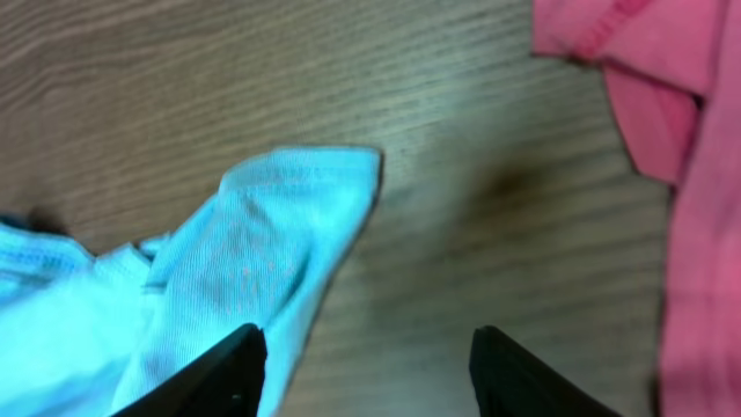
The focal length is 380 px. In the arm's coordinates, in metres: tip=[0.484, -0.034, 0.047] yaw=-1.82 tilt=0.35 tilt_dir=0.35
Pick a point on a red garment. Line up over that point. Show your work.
Red garment: pixel (662, 44)
Going straight down, the gripper lands at: (395, 276)
Gap right in the picture ≈ 0.082 m
Gap up in the picture ≈ 0.082 m
Picture right, in the arm's axes = (cos(yaw), sin(yaw)) = (cos(-1.82), sin(-1.82)) = (-0.247, -0.969)
Picture up, in the arm's axes = (-sin(yaw), cos(yaw)) = (0.969, -0.247)
Move = gap right × picture right + gap up × picture up = 0.082 × (-0.247, -0.969) + 0.082 × (0.969, -0.247) = (0.059, -0.100) m
Target = tip + move = (0.484, -0.034) + (0.059, -0.100) = (0.543, -0.134) m
Distance to move = √(0.059² + (-0.100)²) = 0.116 m
Lined up before moving (within 0.02 m)? 0.116 ≥ 0.02, so no
